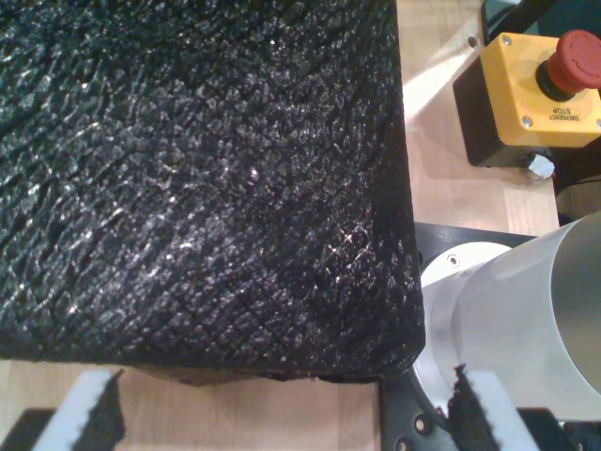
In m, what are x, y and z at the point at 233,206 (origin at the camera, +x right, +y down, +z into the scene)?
(-0.028, -0.010, 0.236)

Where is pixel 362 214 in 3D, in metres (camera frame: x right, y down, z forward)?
(0.028, -0.007, 0.257)

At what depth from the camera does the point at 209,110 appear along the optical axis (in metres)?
0.251

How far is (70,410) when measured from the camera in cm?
11.9

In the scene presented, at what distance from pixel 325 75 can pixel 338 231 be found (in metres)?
0.083

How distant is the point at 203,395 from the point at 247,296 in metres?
0.104

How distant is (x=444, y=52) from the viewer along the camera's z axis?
42.6cm

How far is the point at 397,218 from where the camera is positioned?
26.6 cm

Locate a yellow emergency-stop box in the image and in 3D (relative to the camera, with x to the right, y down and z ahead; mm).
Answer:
[549,89], at (153, -86, 356)

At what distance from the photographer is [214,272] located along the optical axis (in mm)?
224

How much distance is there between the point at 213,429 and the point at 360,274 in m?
0.123

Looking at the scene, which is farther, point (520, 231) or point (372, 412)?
point (520, 231)

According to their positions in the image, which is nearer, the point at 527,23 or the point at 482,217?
the point at 482,217

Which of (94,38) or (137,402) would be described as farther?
(137,402)

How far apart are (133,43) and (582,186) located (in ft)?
1.090

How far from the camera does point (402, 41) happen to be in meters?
0.417

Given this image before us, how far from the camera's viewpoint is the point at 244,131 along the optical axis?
252 mm

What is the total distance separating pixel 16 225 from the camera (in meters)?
0.208
